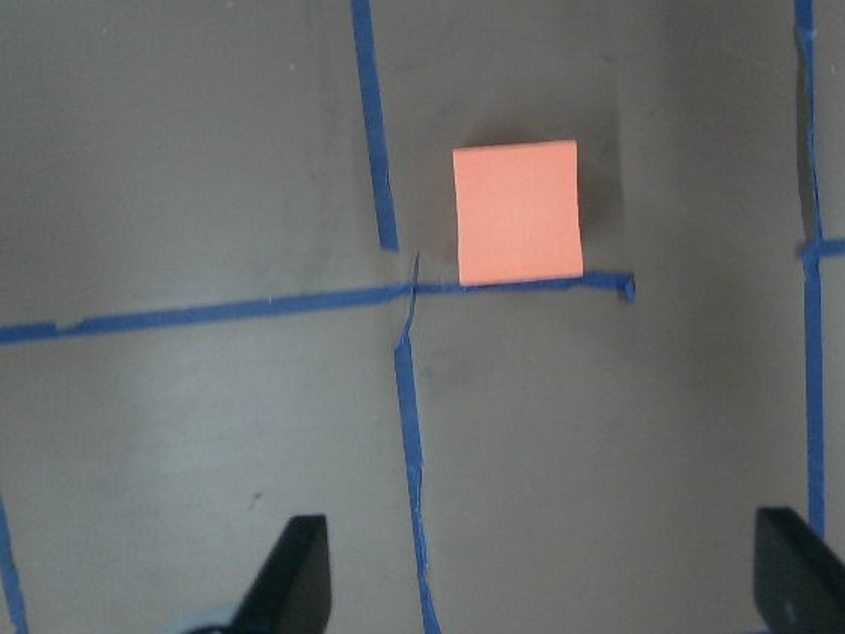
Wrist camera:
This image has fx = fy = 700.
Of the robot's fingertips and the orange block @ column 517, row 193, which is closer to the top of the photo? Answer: The orange block @ column 517, row 193.
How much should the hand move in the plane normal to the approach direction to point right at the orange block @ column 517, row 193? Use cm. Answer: 0.2 cm right, then 7.8 cm up.
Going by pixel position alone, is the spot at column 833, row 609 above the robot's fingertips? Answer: No.
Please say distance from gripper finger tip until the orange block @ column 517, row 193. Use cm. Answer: 19.3 cm.
